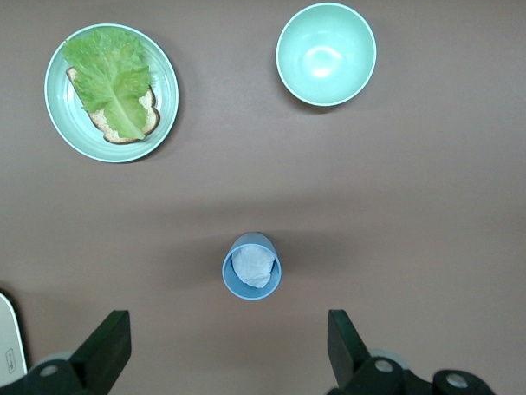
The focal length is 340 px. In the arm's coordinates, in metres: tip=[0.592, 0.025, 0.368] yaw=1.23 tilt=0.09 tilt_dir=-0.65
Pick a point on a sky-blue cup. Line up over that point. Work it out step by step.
Sky-blue cup: at (236, 286)
Going straight down, the gripper lands at: (251, 189)
Offset right in the image ≈ -0.021 m
Offset up in the image ≈ -0.123 m
Image right, in the arm's axes = (cos(yaw), sin(yaw)) = (cos(1.23), sin(1.23)) = (0.334, 0.942)
Image up, in the arm's axes = (-sin(yaw), cos(yaw)) = (-0.942, 0.334)
Move = offset right × image right + offset up × image up = -0.021 × (0.334, 0.942) + (-0.123) × (-0.942, 0.334) = (0.109, -0.061) m
New position = tip + move = (0.592, 0.025) + (0.109, -0.061) = (0.701, -0.036) m
Distance to move = √(0.109² + (-0.061)²) = 0.125 m
Already lined up (within 0.02 m)? 0.125 ≥ 0.02, so no
